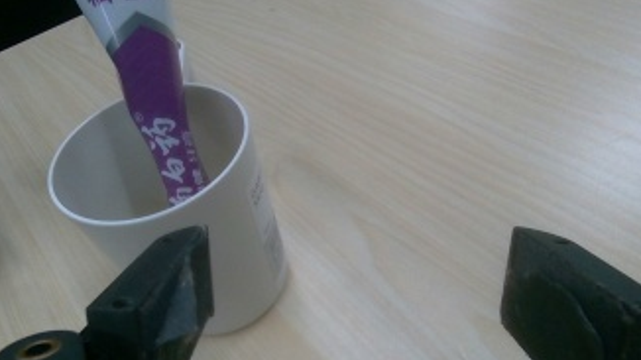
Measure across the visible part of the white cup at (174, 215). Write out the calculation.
Real size ≈ 6.5 cm
Edges: (92, 238), (265, 191)
Apparent size = √((265 − 92)² + (238 − 191)²) = 179 px
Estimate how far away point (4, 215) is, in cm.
29.2
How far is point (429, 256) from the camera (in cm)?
22.7
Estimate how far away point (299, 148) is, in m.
0.293
